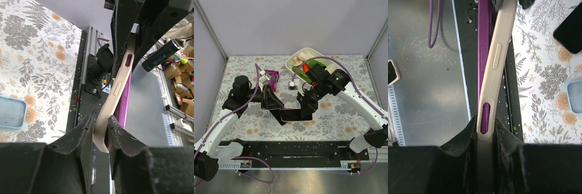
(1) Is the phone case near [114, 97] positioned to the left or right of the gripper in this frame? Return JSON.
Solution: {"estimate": "right"}
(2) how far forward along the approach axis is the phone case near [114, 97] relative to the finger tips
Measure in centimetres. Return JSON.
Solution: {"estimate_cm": 2.1}
